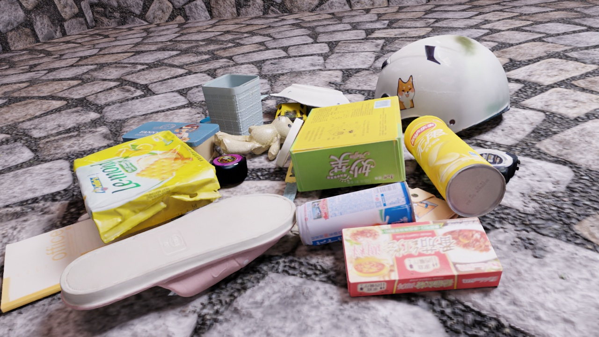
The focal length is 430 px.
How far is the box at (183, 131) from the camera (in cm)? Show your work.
Edges: (124, 134), (215, 156)
Physical size ~ 17.3 cm
Size in the image = sqrt((215 - 124)**2 + (156 - 134)**2) = 94 px
Depth = focal length * physical size / size in the image = 430 * 17.3 / 94 = 79.1 cm
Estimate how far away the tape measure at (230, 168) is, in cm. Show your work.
Edges: (212, 163), (247, 163)
Physical size ~ 5.6 cm
Size in the image = 247 - 212 = 35 px
Depth = focal length * physical size / size in the image = 430 * 5.6 / 35 = 68.8 cm
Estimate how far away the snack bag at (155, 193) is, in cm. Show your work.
Edges: (87, 212), (213, 166)
Physical size ~ 19.0 cm
Size in the image = sqrt((213 - 87)**2 + (212 - 166)**2) = 134 px
Depth = focal length * physical size / size in the image = 430 * 19.0 / 134 = 61.0 cm
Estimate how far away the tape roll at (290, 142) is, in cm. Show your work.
Edges: (299, 118), (278, 166)
Physical size ~ 8.7 cm
Size in the image = sqrt((299 - 278)**2 + (166 - 118)**2) = 52 px
Depth = focal length * physical size / size in the image = 430 * 8.7 / 52 = 71.9 cm
